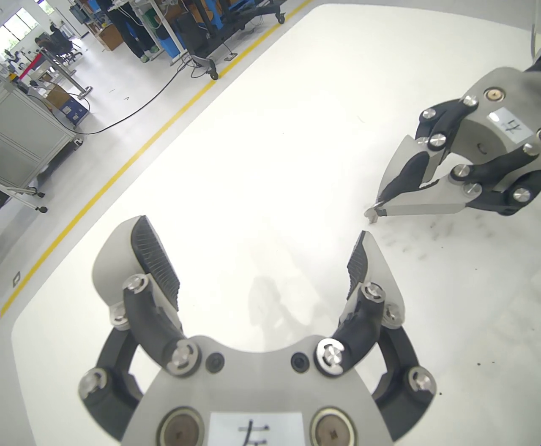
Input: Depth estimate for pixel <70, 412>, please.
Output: About 0.228 m.
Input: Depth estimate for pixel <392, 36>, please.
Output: About 0.339 m.
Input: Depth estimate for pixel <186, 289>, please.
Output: About 0.253 m.
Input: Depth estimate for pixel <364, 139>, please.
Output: About 0.267 m.
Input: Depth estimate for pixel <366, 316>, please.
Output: About 0.074 m.
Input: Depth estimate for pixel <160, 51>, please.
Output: About 2.719 m.
